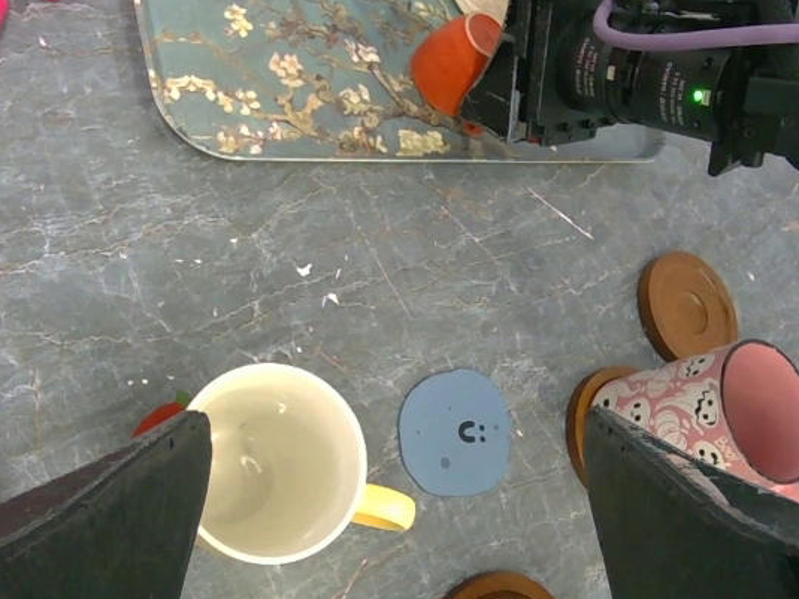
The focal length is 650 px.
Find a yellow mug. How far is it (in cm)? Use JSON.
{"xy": [287, 490], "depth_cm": 34.1}
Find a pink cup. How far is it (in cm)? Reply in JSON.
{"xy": [745, 398], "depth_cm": 40.0}
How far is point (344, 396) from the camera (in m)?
0.40
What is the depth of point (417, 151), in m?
0.47
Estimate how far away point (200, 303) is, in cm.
37.2
